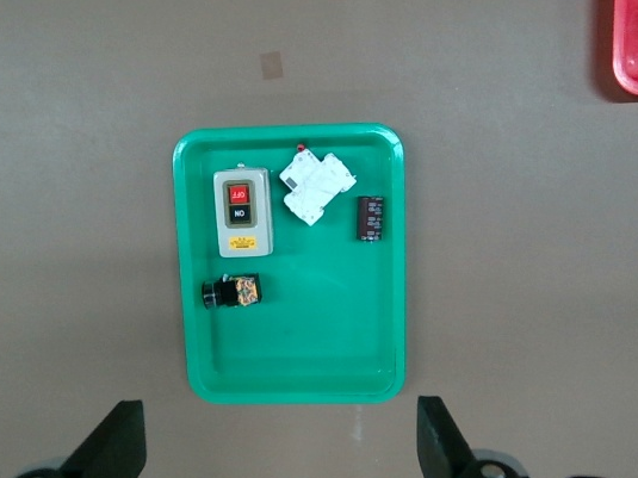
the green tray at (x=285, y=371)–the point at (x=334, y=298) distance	114 mm
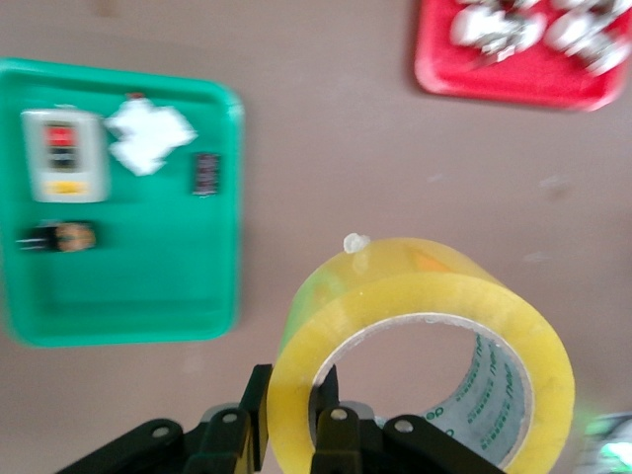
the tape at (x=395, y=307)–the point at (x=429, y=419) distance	99 mm
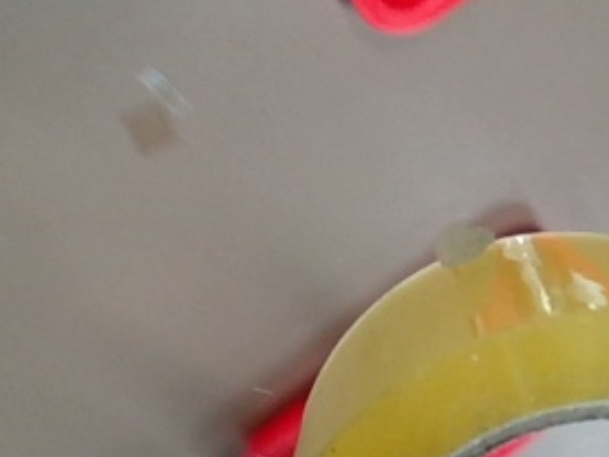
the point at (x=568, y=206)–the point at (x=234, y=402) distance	319 mm
